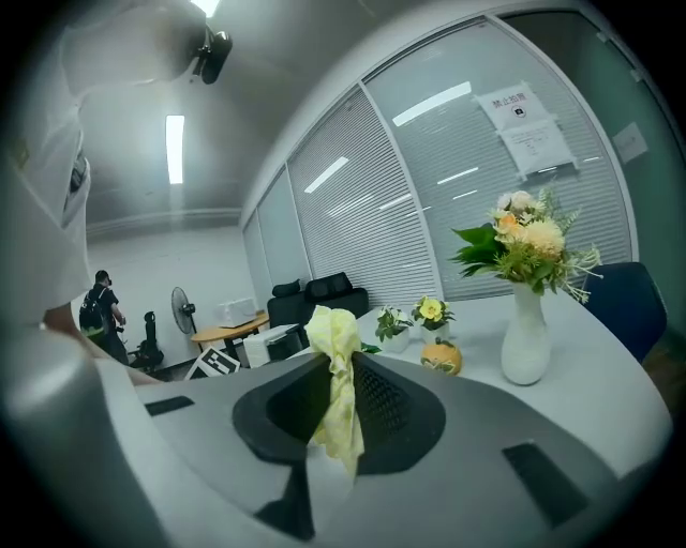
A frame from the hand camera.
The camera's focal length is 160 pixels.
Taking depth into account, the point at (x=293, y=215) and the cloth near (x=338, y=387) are 1798 mm apart.
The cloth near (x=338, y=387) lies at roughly 97 mm from the camera.
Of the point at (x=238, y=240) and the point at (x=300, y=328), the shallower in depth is the point at (x=300, y=328).
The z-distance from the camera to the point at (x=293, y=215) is 1669 mm.
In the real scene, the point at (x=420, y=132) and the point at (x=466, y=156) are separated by 300 mm, point to point.
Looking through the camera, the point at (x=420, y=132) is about 683 mm away.
